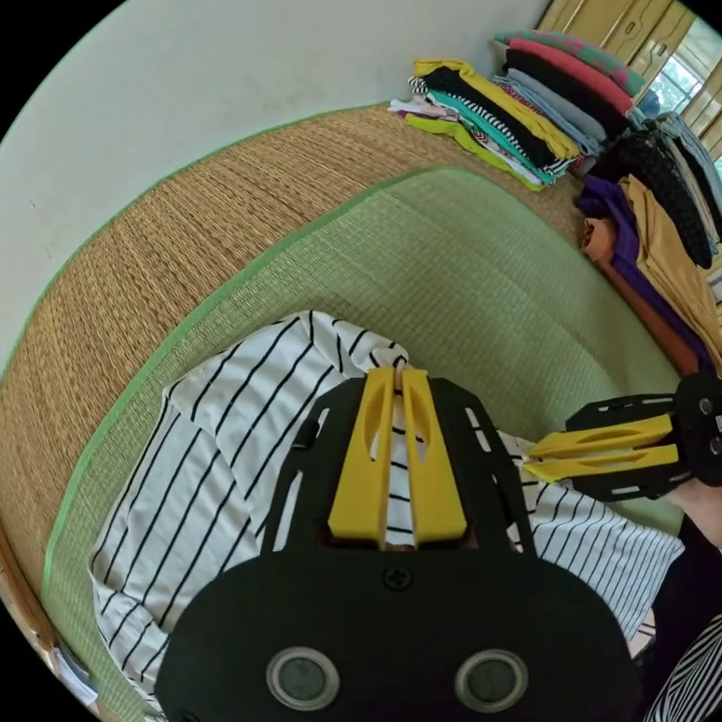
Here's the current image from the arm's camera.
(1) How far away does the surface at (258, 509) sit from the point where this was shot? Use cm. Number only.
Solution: 19.8
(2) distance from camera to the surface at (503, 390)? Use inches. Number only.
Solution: 10.1
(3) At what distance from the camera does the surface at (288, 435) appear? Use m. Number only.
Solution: 0.216
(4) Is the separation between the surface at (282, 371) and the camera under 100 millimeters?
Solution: no
